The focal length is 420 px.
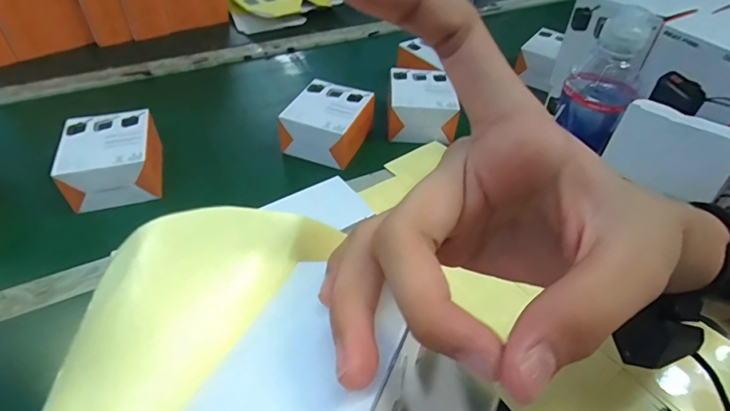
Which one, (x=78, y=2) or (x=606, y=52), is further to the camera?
(x=78, y=2)

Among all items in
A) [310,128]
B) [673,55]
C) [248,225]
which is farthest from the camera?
[310,128]

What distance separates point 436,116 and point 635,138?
0.840ft

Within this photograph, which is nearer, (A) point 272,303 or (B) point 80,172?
(A) point 272,303

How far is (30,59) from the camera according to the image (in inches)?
30.45

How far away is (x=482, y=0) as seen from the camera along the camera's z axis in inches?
44.92

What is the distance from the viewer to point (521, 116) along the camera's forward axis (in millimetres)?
129

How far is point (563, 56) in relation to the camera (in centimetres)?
54.0

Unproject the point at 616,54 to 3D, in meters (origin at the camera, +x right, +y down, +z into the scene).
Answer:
(0.245, -0.147, 0.412)

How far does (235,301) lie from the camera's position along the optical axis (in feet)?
0.516

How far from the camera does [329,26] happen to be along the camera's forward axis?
3.406ft

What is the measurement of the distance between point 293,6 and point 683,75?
78.8 cm

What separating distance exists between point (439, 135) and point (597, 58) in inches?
9.67

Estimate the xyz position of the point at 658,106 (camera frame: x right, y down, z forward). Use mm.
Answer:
(265, -90, 382)

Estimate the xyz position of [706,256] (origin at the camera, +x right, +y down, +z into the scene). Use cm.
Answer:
(19.3, 2.9, 23.9)

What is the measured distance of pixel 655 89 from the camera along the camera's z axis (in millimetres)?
441

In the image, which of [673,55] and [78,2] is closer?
[673,55]

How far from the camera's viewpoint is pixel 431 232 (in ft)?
0.429

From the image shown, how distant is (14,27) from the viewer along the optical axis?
0.742 metres

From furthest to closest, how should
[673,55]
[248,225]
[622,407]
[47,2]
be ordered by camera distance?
[47,2] → [673,55] → [622,407] → [248,225]

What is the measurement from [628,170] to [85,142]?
649 mm

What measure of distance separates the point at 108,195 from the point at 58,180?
0.054 metres

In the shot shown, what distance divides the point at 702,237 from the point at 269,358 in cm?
24.6
